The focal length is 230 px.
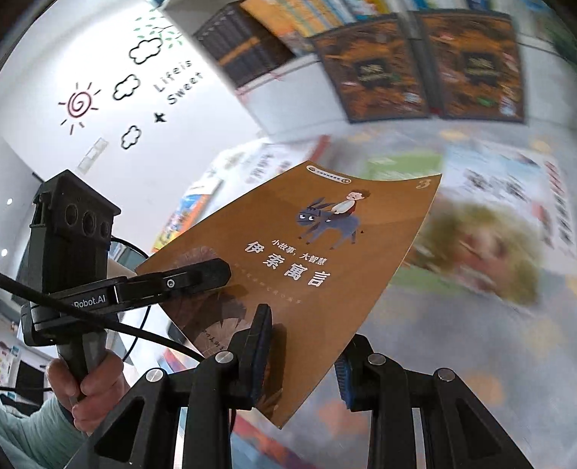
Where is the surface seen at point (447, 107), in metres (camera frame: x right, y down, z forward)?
(0.295, -0.250, 0.321)

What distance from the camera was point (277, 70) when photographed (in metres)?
0.46

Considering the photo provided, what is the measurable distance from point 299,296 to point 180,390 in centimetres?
7.9

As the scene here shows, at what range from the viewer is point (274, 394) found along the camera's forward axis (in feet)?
0.27

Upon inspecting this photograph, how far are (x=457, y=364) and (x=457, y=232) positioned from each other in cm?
14.2

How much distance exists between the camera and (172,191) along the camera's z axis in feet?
5.00

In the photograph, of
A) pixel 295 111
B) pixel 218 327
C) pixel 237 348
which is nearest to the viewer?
pixel 237 348

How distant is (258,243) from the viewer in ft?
0.54

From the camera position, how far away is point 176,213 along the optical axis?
0.70 meters

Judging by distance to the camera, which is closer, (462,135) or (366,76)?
(462,135)

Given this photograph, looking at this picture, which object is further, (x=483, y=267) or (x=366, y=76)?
(x=366, y=76)

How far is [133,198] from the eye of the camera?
1.31 m

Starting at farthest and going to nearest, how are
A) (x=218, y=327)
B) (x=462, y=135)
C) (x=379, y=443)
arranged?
(x=462, y=135) → (x=218, y=327) → (x=379, y=443)

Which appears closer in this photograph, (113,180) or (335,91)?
(335,91)

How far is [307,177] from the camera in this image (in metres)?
0.23

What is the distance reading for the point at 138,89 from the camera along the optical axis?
115.0 cm

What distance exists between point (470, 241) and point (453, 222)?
0.03 m

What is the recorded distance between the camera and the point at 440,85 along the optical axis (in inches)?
11.60

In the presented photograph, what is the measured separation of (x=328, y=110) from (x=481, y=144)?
1.188 ft

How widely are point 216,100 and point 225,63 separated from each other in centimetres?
140.1

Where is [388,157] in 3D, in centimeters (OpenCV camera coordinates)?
(16.8, -13.5, 35.9)

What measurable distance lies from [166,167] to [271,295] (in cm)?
166.7

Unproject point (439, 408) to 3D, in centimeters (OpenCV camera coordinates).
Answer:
(4.4, 5.0, 4.3)
